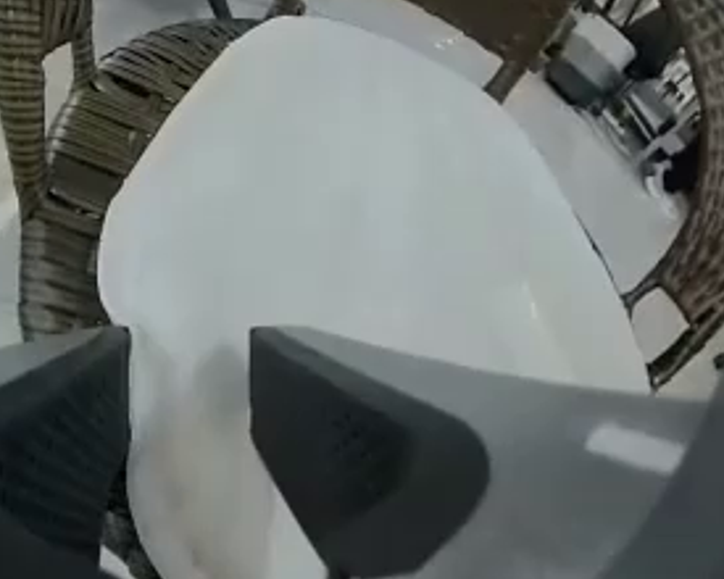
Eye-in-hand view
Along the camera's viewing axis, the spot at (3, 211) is 38.5 centimeters out.
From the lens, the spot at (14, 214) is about 39.5 centimeters away.
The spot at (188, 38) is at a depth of 19.9 centimeters.
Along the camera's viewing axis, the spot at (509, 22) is 33.6 centimeters out.
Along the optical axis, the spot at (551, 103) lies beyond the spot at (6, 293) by 155.7 centimeters.
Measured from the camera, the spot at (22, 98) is 8.4 centimeters away.
